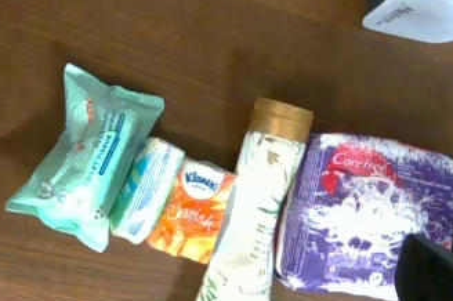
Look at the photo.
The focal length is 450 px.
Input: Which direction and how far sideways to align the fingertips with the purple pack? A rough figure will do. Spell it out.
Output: Fifteen centimetres right.
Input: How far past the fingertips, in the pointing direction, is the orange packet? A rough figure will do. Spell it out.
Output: Twenty centimetres.
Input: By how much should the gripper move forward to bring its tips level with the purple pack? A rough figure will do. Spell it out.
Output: Twenty centimetres.
